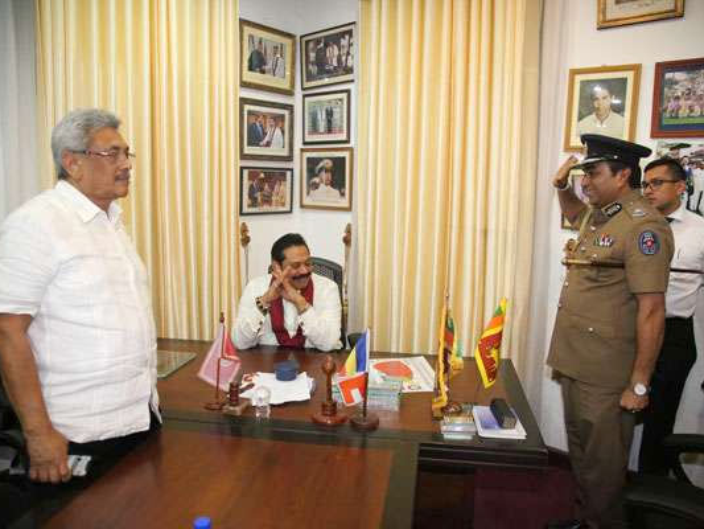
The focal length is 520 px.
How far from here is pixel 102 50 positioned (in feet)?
10.1

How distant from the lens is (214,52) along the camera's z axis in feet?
10.8

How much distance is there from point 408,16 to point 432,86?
1.50 feet

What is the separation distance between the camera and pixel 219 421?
1.67 meters

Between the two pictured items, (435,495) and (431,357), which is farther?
(431,357)

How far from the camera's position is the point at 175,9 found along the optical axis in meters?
3.13

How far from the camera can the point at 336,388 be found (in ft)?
6.39

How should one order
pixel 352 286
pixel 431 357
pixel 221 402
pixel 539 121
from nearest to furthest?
pixel 221 402 < pixel 431 357 < pixel 539 121 < pixel 352 286

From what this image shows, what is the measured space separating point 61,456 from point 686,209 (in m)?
2.81

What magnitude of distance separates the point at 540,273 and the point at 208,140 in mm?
2234

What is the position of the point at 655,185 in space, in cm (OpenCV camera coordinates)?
(142, -37, 238)

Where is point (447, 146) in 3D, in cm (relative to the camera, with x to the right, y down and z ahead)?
(58, -72, 314)

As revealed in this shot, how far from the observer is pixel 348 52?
3.65 metres

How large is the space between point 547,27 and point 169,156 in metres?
2.34

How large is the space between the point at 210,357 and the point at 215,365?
41mm

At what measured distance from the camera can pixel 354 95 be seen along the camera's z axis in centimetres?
368

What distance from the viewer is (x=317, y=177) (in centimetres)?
394

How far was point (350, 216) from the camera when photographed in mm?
3847

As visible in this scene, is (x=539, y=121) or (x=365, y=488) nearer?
(x=365, y=488)

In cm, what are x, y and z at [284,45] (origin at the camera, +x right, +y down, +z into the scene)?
(-50, -162, 384)

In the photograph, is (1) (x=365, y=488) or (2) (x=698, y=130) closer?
(1) (x=365, y=488)

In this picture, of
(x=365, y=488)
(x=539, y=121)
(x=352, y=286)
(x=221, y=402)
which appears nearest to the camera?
(x=365, y=488)

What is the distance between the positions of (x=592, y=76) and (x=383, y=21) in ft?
4.23
